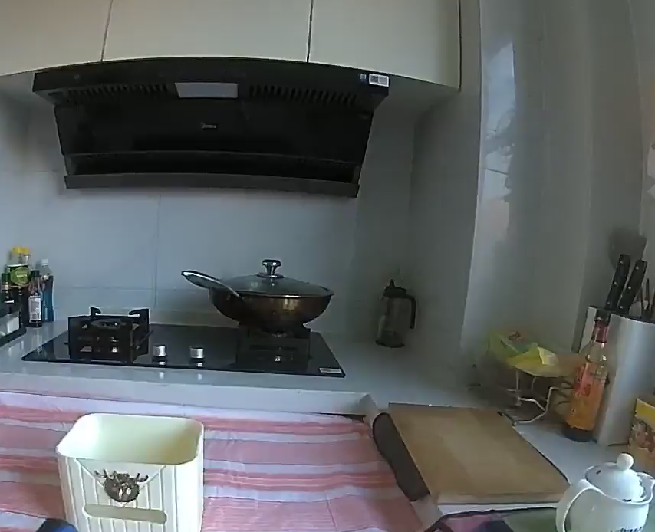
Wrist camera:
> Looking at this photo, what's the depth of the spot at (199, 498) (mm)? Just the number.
462
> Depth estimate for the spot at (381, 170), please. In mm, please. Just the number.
1487
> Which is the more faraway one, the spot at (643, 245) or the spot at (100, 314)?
spot at (100, 314)
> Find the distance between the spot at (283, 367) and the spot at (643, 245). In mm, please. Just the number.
872
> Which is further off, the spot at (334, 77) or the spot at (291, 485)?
spot at (334, 77)
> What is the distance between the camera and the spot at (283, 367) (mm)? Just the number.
1034
